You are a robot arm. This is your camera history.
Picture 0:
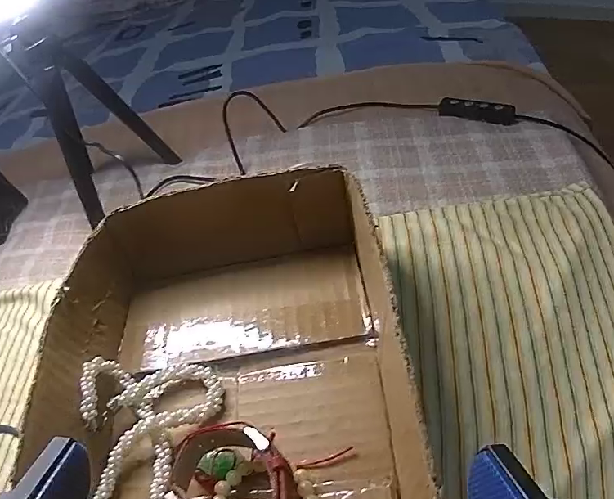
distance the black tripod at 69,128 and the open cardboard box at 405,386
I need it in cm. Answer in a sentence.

The real-world distance between the black tripod at 69,128 and the open cardboard box at 405,386 is approximately 33.3cm.

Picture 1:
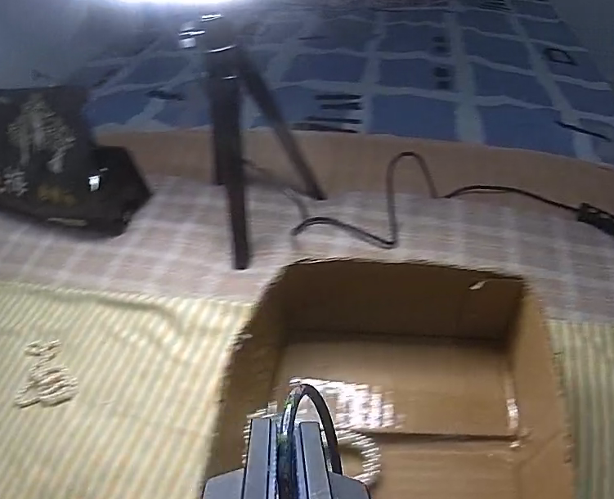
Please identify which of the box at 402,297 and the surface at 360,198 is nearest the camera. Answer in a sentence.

The box at 402,297 and the surface at 360,198 differ in depth, and the closer of them is the box at 402,297.

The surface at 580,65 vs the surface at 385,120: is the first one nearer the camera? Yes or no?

No.

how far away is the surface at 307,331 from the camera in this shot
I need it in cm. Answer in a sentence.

From where the picture was taken, the surface at 307,331 is about 34.5cm away.

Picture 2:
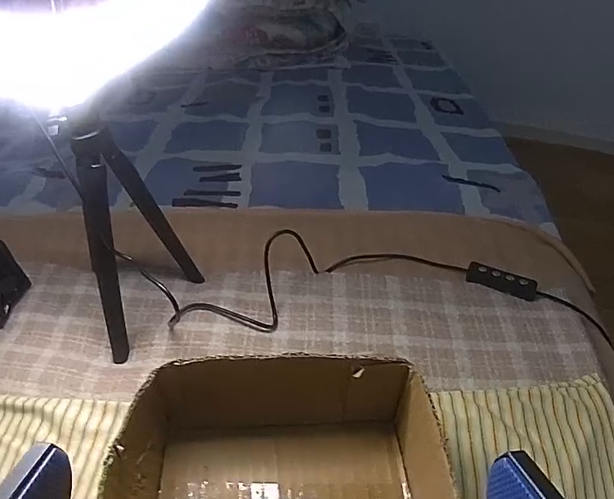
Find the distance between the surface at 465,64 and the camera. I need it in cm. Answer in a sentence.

From where the picture was taken, the surface at 465,64 is about 150.9cm away.

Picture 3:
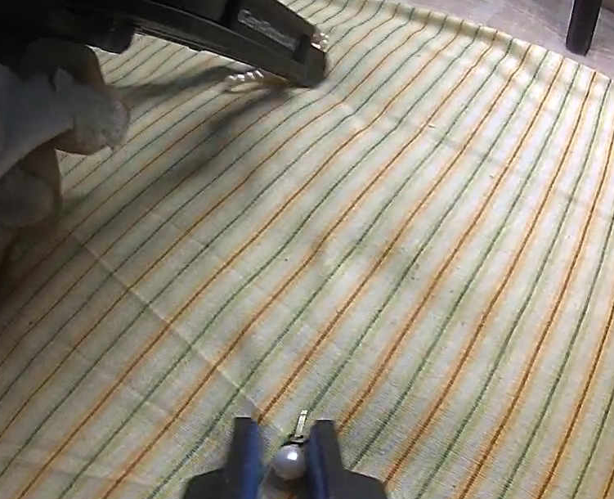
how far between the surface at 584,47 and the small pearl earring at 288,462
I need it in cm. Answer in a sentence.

A straight line from the surface at 584,47 to the small pearl earring at 288,462 would be 29.4cm long.

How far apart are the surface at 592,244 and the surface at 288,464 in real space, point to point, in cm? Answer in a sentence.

A string stretched from the surface at 592,244 to the surface at 288,464 would measure 12.8cm.

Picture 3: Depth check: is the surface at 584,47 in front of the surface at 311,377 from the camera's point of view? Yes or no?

No.

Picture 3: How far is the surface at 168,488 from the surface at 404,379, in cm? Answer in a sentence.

The distance from the surface at 168,488 to the surface at 404,379 is 6.8cm.

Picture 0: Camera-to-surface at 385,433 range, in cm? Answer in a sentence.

In camera coordinates, the surface at 385,433 has a depth of 23.1cm.

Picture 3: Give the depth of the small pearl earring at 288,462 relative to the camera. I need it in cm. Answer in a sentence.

The camera is separated from the small pearl earring at 288,462 by 11.2cm.

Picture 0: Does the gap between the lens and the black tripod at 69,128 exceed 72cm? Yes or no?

No.

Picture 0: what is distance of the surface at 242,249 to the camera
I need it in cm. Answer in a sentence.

The depth of the surface at 242,249 is 32.5cm.

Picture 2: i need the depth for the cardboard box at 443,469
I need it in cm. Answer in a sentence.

The distance from the camera to the cardboard box at 443,469 is 23.7cm.

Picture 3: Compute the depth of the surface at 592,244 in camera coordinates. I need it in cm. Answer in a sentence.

The surface at 592,244 appears at a camera distance of 15.8cm.

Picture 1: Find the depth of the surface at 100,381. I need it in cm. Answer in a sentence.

The surface at 100,381 lies at roughly 32.9cm from the camera.

